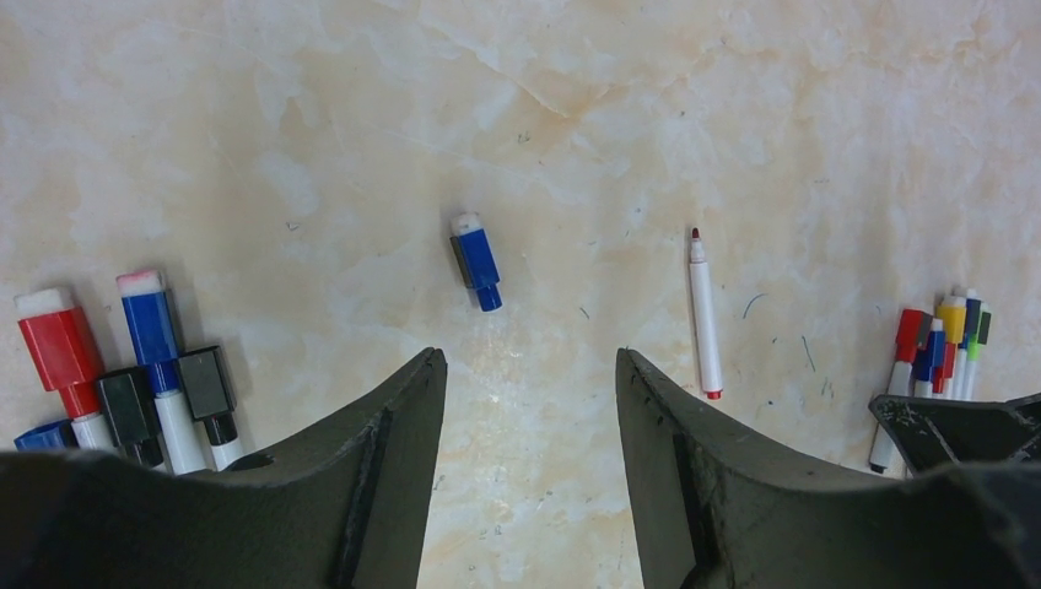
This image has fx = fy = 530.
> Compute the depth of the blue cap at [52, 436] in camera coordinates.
16.4 cm
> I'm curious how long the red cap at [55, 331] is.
3.3 cm
